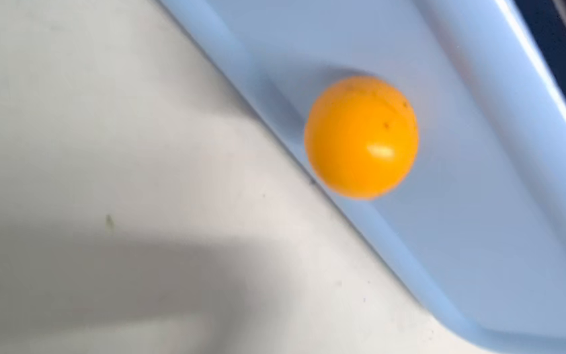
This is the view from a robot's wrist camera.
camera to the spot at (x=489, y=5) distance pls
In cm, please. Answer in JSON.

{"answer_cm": 6.7}

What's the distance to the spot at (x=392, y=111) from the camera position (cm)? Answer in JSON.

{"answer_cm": 8.6}

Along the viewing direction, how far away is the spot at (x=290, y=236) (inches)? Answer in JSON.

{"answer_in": 5.2}

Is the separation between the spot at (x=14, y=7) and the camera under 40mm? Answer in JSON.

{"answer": false}

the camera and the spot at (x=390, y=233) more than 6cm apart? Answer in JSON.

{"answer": true}

